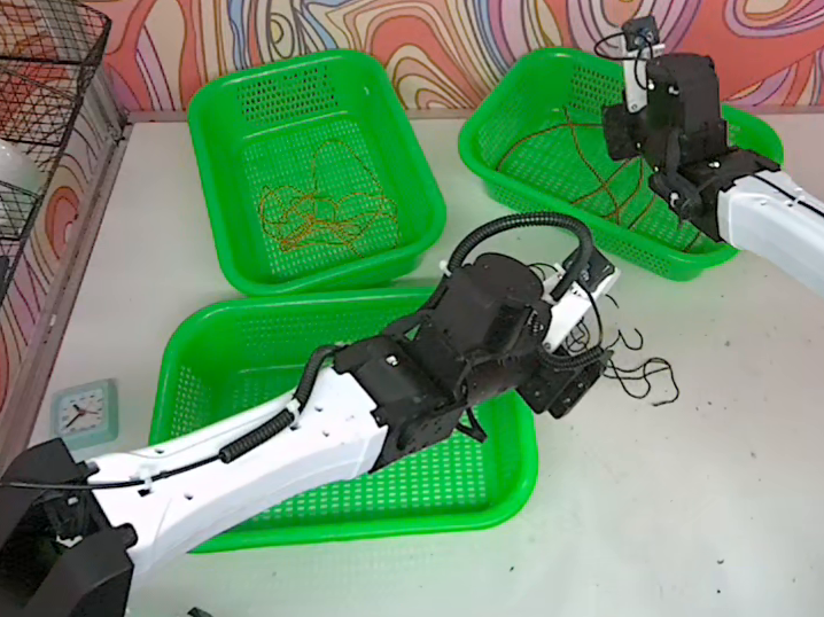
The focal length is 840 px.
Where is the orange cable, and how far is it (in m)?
(343, 202), 1.117 m
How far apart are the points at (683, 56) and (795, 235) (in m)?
0.218
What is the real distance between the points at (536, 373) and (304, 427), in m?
0.248
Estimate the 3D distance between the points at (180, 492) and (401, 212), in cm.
67.5
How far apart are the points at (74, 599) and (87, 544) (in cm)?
2.5
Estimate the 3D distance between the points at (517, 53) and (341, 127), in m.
0.276
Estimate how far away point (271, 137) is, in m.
1.197
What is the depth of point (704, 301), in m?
1.037
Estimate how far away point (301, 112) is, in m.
1.207
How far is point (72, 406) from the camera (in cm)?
91.1
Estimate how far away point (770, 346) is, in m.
1.001
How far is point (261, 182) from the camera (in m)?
1.146
